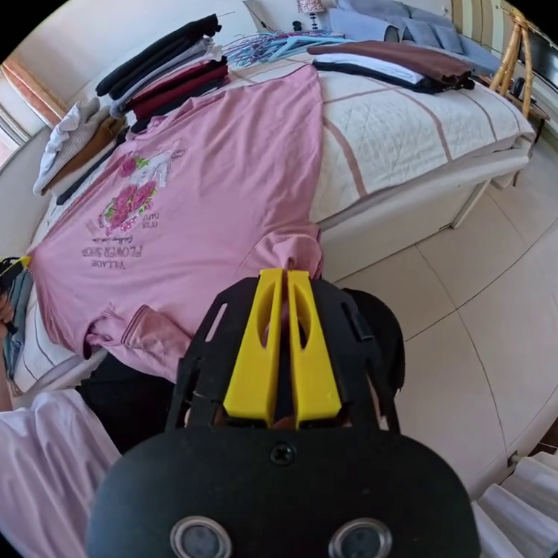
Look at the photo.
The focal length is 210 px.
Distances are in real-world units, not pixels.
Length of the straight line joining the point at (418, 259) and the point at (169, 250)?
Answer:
897 millimetres.
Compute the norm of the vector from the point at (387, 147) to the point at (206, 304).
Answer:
336 millimetres.
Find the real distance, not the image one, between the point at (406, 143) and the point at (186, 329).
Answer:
411 millimetres.
